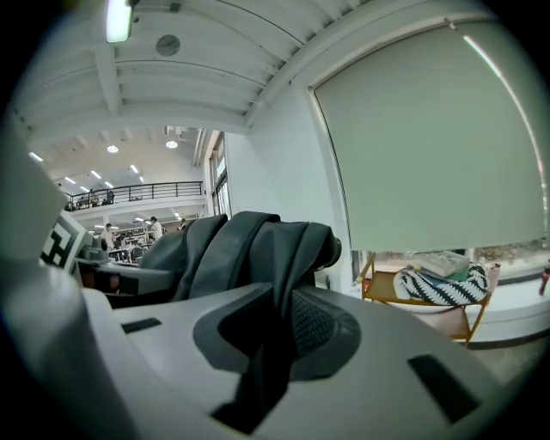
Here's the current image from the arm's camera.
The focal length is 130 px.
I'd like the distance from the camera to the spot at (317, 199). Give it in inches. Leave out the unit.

43.5

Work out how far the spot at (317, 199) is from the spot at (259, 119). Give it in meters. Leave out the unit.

1.492

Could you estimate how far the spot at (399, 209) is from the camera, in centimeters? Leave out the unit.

74.7

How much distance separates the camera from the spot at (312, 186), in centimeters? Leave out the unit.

112.4

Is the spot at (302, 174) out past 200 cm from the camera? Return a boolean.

False

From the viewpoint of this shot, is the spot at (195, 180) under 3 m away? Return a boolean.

False

